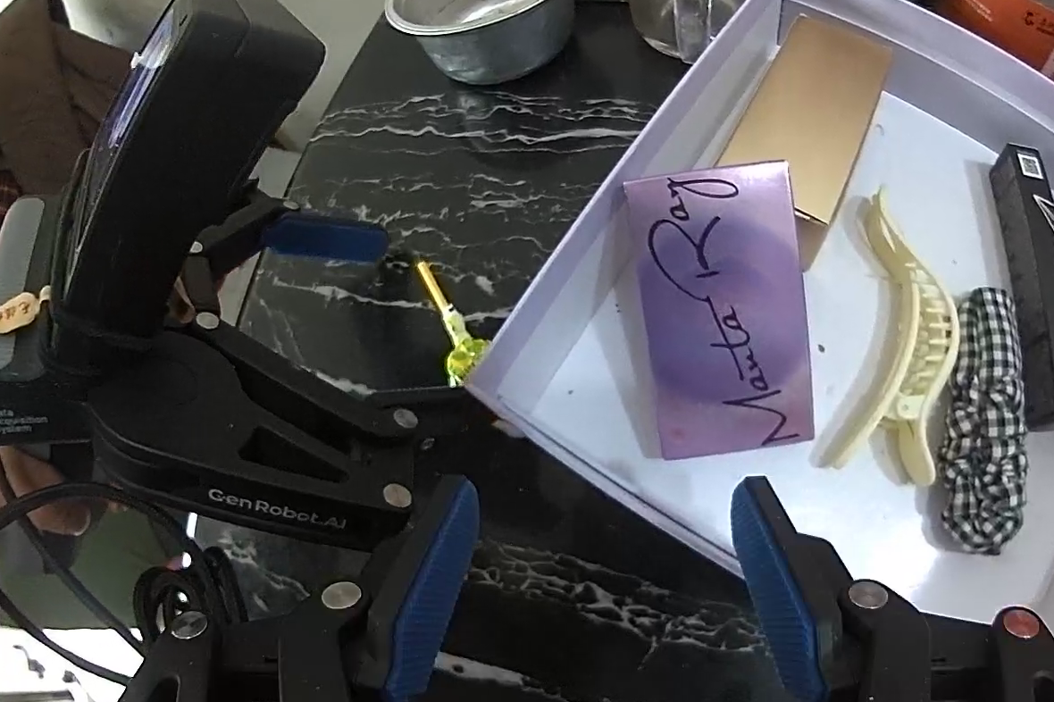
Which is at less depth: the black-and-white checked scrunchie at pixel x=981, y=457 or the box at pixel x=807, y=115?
black-and-white checked scrunchie
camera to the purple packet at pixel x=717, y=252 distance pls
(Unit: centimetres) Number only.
15.9
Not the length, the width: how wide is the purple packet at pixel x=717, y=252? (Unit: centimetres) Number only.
4.9
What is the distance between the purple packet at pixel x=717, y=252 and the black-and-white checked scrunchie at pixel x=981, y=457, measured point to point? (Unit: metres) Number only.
0.112
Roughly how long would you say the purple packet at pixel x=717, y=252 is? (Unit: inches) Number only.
3.5
